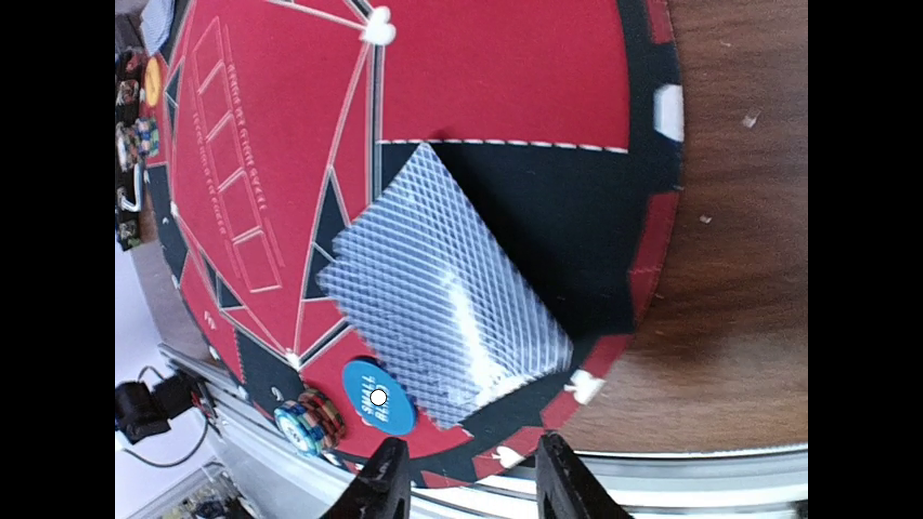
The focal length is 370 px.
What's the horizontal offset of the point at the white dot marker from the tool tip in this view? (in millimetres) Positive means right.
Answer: -47
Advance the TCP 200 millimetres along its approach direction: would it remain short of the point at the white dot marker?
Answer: no
